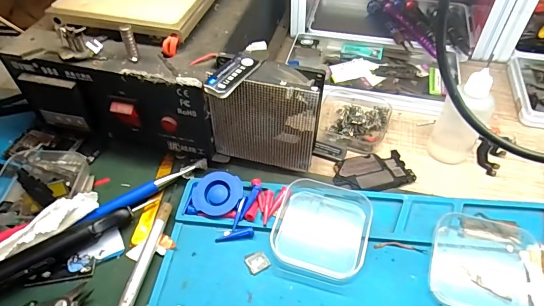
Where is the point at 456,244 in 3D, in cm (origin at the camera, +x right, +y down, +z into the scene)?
(12.7, 6.3, 26.0)

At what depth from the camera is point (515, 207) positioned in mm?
280

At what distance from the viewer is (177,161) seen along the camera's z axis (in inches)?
12.61

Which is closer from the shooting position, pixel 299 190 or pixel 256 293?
pixel 256 293

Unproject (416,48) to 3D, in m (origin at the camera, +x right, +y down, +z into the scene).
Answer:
(0.155, -0.111, 0.402)

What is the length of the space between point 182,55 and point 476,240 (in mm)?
247

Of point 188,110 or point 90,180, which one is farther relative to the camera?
point 90,180

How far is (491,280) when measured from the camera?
0.24 meters

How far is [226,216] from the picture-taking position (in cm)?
27.7

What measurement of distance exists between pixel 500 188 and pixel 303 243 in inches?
6.70

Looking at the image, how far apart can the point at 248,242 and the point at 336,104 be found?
0.17 metres

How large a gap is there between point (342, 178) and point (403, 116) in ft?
0.34

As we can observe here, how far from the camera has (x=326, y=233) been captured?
0.27m

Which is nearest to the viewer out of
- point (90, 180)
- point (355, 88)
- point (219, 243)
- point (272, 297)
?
point (272, 297)

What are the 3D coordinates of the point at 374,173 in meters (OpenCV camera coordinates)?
(0.084, 0.017, 0.308)

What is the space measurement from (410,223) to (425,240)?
0.051 ft

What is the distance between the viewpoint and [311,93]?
0.25 m

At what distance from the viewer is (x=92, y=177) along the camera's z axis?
0.31 m

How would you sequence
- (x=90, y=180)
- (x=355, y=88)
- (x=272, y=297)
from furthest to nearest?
(x=355, y=88), (x=90, y=180), (x=272, y=297)

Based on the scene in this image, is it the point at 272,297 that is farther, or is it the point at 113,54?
the point at 113,54

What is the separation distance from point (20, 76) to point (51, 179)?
83 millimetres

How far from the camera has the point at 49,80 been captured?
0.930 feet

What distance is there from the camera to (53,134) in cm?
33.8
